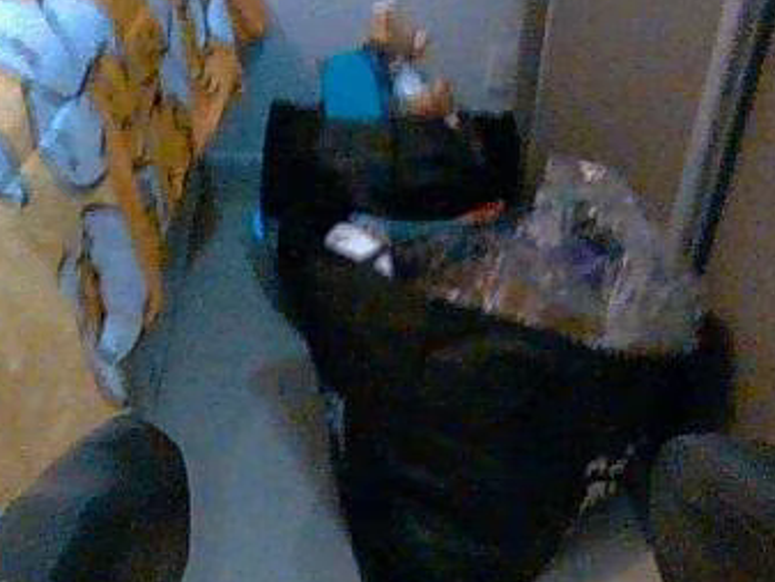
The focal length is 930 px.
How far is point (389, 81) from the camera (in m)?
1.287
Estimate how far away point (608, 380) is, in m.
0.852
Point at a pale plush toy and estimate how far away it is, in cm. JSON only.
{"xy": [394, 35], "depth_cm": 128.3}
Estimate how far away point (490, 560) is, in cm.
93.3
